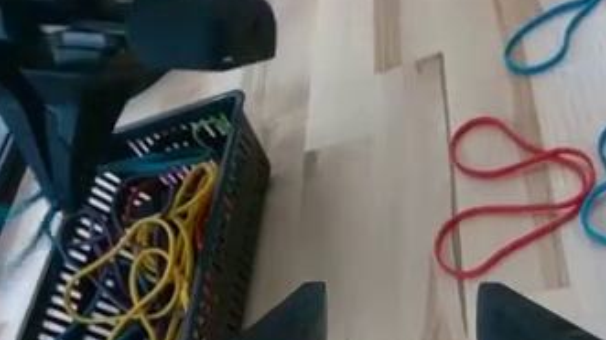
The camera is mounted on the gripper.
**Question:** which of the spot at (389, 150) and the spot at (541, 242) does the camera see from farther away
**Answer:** spot at (389, 150)

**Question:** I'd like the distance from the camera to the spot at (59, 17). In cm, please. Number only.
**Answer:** 24.6

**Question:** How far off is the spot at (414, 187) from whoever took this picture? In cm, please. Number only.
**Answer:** 29.3

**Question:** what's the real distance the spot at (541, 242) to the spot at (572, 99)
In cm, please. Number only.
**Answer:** 7.7

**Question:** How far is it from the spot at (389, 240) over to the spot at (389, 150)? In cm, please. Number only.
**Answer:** 5.5

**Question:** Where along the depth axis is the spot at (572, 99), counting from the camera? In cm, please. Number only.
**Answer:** 27.4

